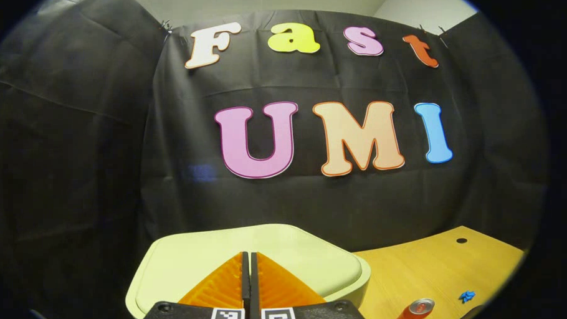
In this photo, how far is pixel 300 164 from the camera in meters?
0.651

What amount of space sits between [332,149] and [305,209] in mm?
244

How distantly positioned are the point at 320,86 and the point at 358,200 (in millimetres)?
477

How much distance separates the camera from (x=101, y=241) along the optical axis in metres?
0.345

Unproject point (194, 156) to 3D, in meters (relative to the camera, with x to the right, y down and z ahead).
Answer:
(-0.324, -0.016, 0.665)

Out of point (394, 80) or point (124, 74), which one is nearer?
point (124, 74)

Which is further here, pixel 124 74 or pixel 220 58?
pixel 220 58

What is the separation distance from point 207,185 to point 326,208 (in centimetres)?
42.3

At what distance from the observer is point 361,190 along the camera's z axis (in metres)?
0.644

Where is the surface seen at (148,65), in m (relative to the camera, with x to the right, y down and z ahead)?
(-0.564, -0.482, 0.620)

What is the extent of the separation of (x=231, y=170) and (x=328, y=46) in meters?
0.709

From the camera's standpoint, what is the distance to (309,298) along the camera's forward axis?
0.081 meters

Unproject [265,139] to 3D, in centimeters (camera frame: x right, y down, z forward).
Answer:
(-6.1, -7.5, 65.6)

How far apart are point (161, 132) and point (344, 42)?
2.957 ft

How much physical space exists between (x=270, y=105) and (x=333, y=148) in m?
0.272

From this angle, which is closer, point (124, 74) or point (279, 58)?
point (124, 74)

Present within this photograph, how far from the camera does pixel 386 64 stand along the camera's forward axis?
0.683 meters

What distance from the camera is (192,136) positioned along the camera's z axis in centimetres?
67.1

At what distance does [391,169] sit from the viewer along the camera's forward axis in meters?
0.645

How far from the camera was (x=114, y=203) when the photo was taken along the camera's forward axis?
17.51 inches

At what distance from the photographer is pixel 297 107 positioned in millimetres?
660
